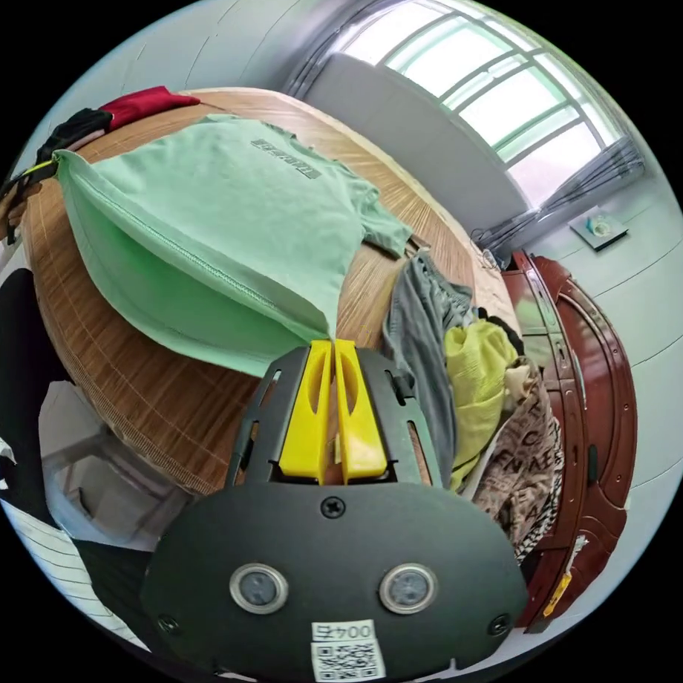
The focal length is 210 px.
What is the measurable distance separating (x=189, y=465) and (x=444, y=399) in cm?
36.4

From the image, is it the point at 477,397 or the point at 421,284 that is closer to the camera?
the point at 477,397

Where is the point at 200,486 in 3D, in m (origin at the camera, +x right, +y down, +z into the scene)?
(-0.163, 0.165, 0.168)

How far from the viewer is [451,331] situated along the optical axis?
0.37 metres

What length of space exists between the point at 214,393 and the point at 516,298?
1.67 metres

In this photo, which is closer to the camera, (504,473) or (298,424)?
(298,424)

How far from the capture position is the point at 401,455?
6.0 cm

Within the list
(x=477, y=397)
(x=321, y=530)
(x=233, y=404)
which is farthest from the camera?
(x=477, y=397)

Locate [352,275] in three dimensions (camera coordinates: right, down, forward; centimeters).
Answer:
(2.3, -13.8, 42.3)

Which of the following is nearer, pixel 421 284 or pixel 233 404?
pixel 233 404

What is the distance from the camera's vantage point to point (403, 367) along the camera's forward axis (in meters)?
0.30

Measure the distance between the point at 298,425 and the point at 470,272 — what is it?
116.9 centimetres

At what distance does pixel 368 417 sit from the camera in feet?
0.24

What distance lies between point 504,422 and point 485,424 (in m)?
0.06

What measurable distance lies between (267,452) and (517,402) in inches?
16.60

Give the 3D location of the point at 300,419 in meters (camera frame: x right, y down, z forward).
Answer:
(-0.015, 0.029, 0.072)

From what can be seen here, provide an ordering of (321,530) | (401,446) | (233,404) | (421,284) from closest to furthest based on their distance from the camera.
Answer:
(321,530) < (401,446) < (233,404) < (421,284)

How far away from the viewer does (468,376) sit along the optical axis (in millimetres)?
309

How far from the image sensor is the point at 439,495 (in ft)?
0.14

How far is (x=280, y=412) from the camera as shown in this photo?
7.4 cm

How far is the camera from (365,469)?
57 millimetres

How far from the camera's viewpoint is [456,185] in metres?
1.51

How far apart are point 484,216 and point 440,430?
2.35m
